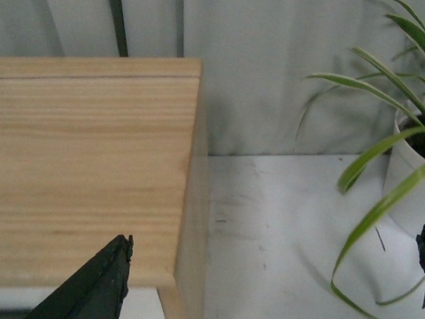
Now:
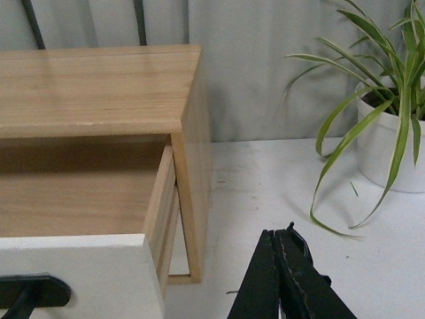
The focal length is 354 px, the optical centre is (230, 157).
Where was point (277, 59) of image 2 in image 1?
[297, 71]
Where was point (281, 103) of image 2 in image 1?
[296, 119]
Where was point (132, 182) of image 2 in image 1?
hidden
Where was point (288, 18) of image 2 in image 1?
[317, 20]
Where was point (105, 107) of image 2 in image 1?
[56, 228]
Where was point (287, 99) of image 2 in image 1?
[304, 116]
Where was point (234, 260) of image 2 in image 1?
out of view
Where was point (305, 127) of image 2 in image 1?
[322, 145]
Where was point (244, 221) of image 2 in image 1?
[250, 287]
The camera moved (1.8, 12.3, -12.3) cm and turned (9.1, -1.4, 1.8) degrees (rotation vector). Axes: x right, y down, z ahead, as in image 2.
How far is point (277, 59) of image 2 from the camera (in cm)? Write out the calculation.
In image 1: (297, 71)
Lens distortion: small
With the camera's turn undone = (297, 71) rotated by (-9.1, 1.4, -1.8) degrees = (302, 126)
Disparity in y = 126 - 59 = 67 px
Pixels from centre = 126 - 157 = -31 px
Depth = (focal length × move down - pixels from centre × move ahead) / disparity = (354 × 12.3 - (-31) × (-12.3)) / 67 = (4354.2 - 381.3) / 67 = 3972.9 / 67 = 59.3 cm
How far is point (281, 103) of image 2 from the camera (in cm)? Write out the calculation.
In image 1: (296, 119)
Lens distortion: small
With the camera's turn undone = (296, 119) rotated by (-9.1, 1.4, -1.8) degrees = (304, 173)
Disparity in y = 173 - 103 = 70 px
Pixels from centre = 173 - 157 = 16 px
Depth = (focal length × move down - pixels from centre × move ahead) / disparity = (354 × 12.3 - 16 × (-12.3)) / 70 = (4354.2 - (-196.8)) / 70 = 4551 / 70 = 65.0 cm
